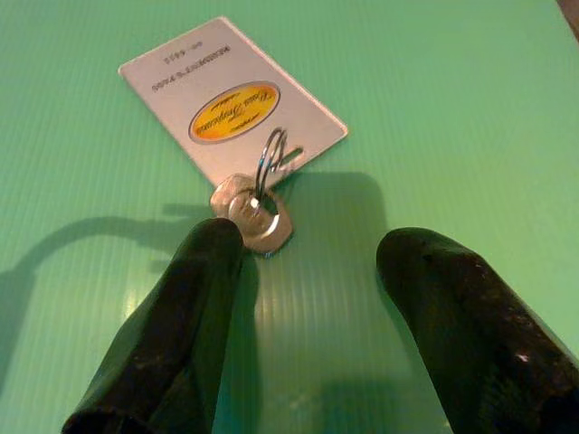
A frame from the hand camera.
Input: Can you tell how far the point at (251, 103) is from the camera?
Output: I'd say 137 millimeters.
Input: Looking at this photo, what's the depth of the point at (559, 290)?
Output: Around 108 millimeters.
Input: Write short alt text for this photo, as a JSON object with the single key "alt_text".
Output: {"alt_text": "Two black gripper fingers reach toward a key and a pale tag joined by a metal ring on a green surface."}
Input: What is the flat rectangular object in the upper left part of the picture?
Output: It is a pale tag with a yellow oval logo on it.
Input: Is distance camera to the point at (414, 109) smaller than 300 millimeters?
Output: yes
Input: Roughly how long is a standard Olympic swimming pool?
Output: A standard Olympic swimming pool is 50 metres long.
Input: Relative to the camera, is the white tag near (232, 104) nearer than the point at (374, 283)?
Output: no
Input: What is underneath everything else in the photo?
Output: A green surface
